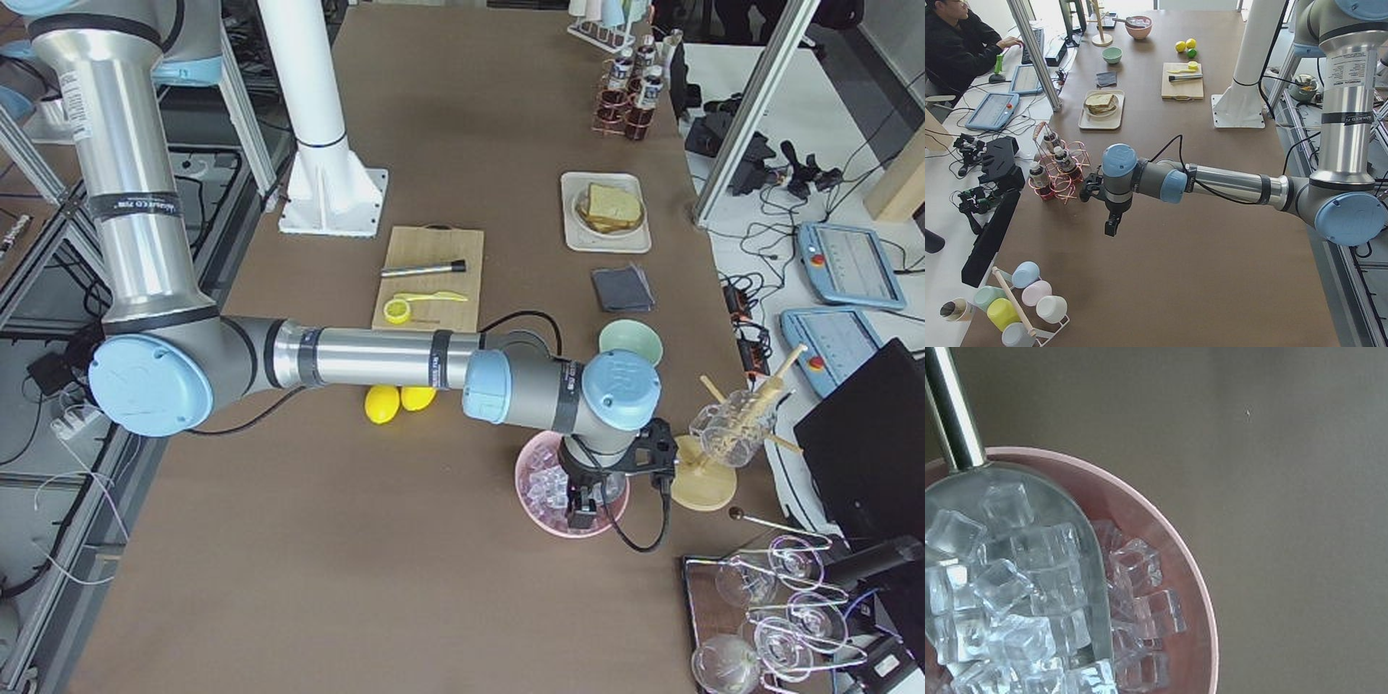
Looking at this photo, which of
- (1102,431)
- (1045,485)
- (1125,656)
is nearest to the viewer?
(1045,485)

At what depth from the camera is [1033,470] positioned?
10.18 inches

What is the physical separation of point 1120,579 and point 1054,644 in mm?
60

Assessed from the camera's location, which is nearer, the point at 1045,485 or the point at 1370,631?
the point at 1045,485

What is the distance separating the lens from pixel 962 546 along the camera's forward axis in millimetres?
274

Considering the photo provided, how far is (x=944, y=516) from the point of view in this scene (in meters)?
0.266

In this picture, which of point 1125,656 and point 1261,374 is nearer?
point 1125,656

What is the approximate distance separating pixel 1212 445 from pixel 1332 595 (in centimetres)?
12.1

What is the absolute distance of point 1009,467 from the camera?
0.255 meters

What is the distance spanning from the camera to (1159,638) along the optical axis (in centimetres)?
32.7

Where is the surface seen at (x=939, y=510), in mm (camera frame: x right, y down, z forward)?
(-100, -5, 263)

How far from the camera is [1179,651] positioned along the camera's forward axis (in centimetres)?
32.0

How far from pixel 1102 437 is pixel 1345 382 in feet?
0.512

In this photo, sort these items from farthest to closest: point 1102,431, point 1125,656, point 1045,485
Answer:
point 1102,431 → point 1125,656 → point 1045,485

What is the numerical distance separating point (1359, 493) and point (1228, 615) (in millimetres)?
111

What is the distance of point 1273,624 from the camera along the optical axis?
0.375 metres

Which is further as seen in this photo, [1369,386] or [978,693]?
[1369,386]

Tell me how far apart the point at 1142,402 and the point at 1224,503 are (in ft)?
0.271

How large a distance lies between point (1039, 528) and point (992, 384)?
138 mm

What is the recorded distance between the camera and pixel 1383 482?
14.98 inches

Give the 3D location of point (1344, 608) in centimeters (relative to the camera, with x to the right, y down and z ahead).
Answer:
(11.7, 5.5, 37.7)

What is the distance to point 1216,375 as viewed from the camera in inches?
14.83

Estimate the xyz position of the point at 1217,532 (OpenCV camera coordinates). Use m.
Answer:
(0.038, 0.008, 0.374)
